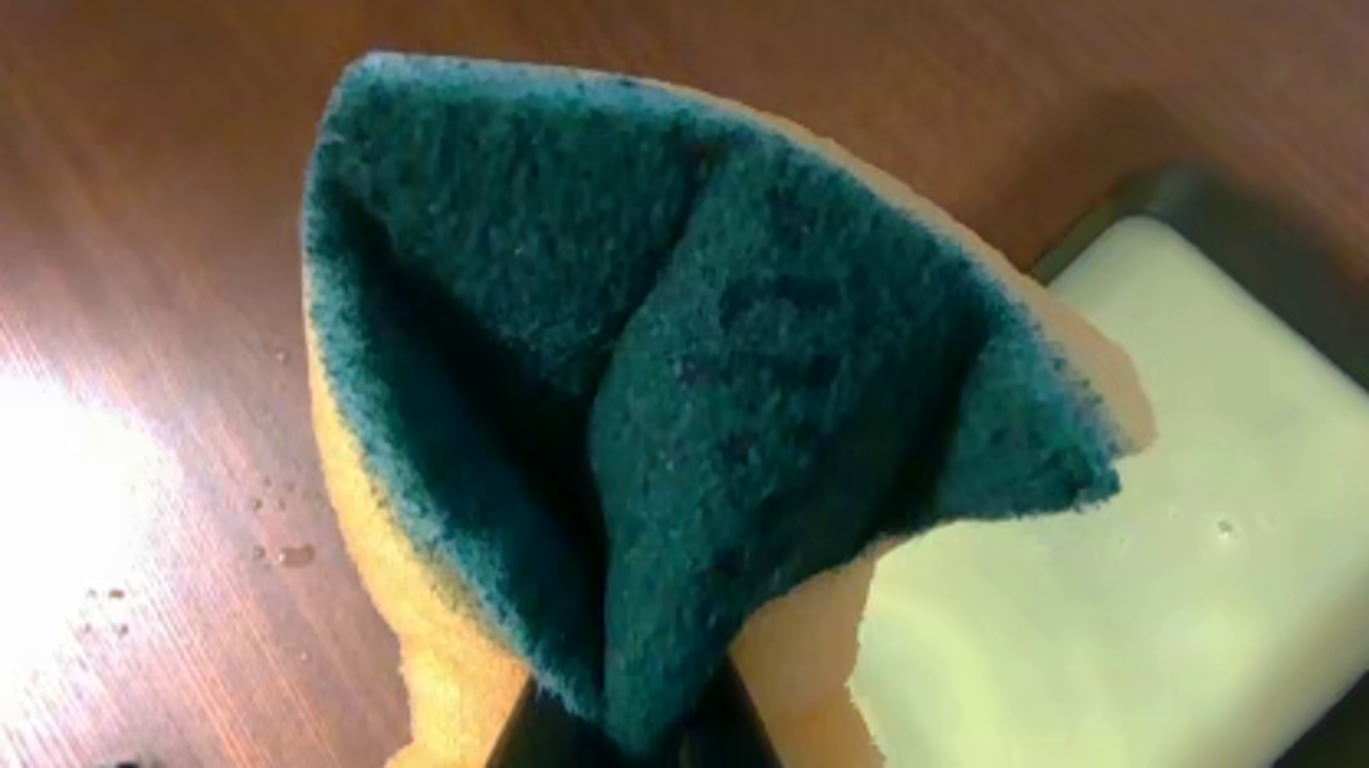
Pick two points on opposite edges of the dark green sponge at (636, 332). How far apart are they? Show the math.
Real size ≈ 4.6 cm
Edges: (379, 477), (877, 198)
Apparent size = sqrt((877 - 379)^2 + (477 - 198)^2) = 571 px
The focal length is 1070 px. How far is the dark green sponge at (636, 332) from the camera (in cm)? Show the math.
Depth = focal length * real size / apparent size = 1070 * 4.6 / 571 = 8.6 cm
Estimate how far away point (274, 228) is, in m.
0.482
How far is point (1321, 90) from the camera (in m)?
0.436
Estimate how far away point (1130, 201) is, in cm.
42.1
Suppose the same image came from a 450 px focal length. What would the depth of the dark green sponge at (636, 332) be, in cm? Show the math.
Depth = focal length * real size / apparent size = 450 * 4.6 / 571 = 3.6 cm
